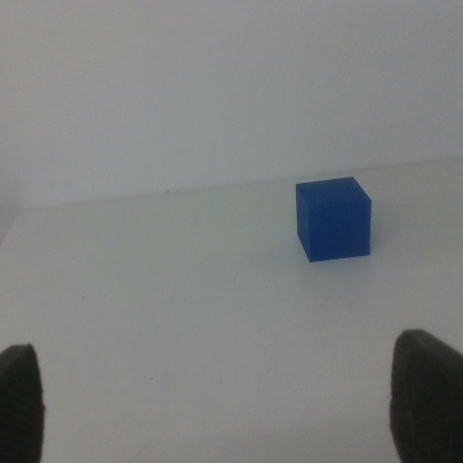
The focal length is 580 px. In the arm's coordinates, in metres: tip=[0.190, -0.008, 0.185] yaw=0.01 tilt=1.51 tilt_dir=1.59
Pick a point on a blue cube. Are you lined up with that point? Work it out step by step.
Blue cube: at (332, 199)
Going straight down, the gripper lands: below the image
Offset right in the image ≈ 0.090 m
Offset up in the image ≈ 0.340 m
Image right, in the arm's axes = (cos(yaw), sin(yaw)) = (cos(0.01), sin(0.01)) = (1.000, 0.010)
Image up, in the arm's axes = (-sin(yaw), cos(yaw)) = (-0.010, 1.000)
Move = offset right · image right + offset up · image up = 0.090 · (1.000, 0.010) + 0.340 · (-0.010, 1.000) = (0.087, 0.341) m
Target = tip + move = (0.190, -0.008) + (0.087, 0.341) = (0.277, 0.333) m
Distance to move = √(0.087² + 0.341²) = 0.352 m
Lined up (within 0.02 m)? 0.352 ≥ 0.02, so no
